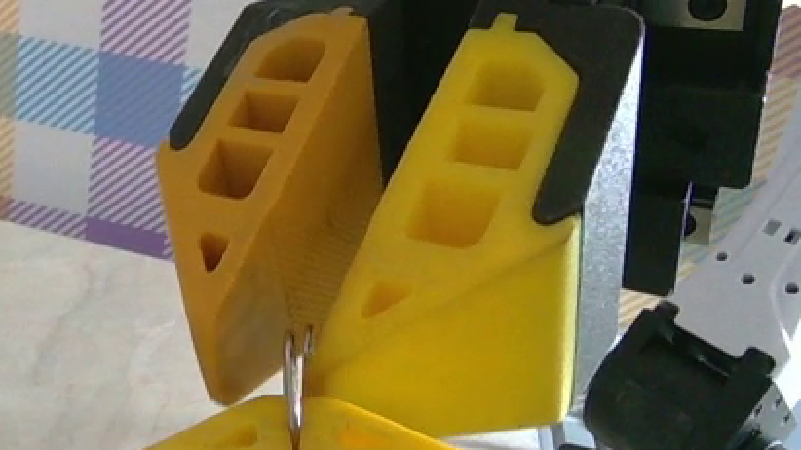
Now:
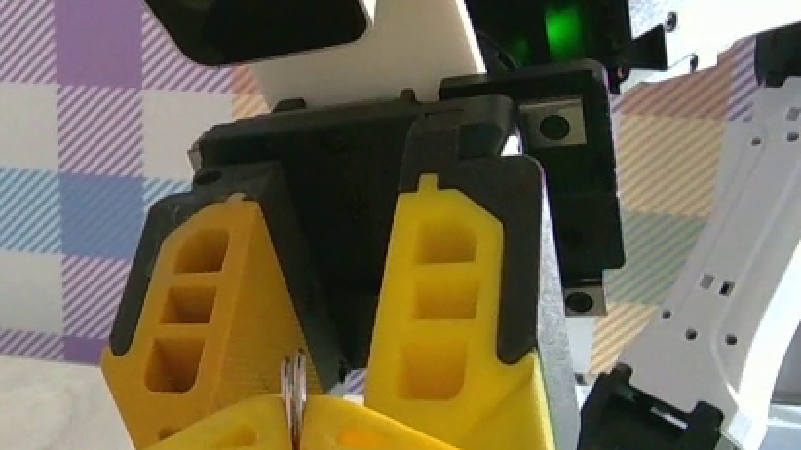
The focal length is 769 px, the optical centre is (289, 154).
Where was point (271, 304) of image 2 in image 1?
[358, 113]
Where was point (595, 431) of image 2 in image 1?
[631, 365]
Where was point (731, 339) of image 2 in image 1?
[792, 288]
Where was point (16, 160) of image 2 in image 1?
[58, 33]
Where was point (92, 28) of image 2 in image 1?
out of view
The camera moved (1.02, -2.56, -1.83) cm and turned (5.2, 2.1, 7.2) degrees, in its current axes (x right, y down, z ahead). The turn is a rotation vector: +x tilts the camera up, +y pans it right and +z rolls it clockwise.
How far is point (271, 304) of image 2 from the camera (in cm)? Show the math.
Same point in image 1: (358, 113)
Lens distortion: small
Corrected for the turn = (358, 113) rotated by (-5.2, -2.1, -7.2) degrees = (328, 176)
Disparity in y = 176 - 304 = -128 px
Pixels from centre = 176 - 154 = 22 px
Depth = (focal length * move down - pixels from centre * move ahead) / disparity = (769 * (-2.56) - 22 * (-1.83)) / (-128) = (-1968.64 - (-40.26)) / (-128) = -1928.38 / (-128) = 15.1 cm
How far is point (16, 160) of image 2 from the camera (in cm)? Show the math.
Same point in image 1: (58, 33)
Lens distortion: small
Corrected for the turn = (58, 33) rotated by (-5.2, -2.1, -7.2) degrees = (20, 134)
Disparity in y = 134 - 160 = -26 px
Pixels from centre = 134 - 154 = -20 px
Depth = (focal length * move down - pixels from centre * move ahead) / disparity = (769 * (-2.56) - (-20) * (-1.83)) / (-26) = (-1968.64 - 36.6) / (-26) = -2005.24 / (-26) = 77.1 cm
